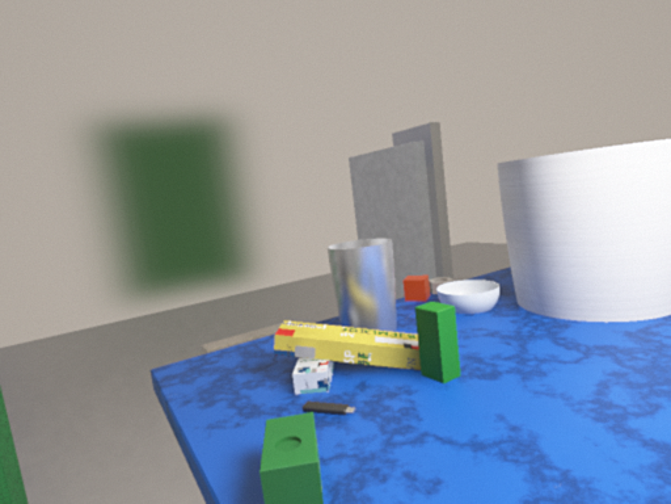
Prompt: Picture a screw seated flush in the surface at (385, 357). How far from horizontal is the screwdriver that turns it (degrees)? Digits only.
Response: 0

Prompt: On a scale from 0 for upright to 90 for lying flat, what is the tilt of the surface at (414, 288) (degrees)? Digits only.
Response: 0

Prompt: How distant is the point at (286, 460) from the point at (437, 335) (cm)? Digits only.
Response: 19.7

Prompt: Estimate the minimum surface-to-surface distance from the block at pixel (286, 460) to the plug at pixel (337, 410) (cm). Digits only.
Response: 5.3

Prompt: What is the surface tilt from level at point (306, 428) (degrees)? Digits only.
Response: 0

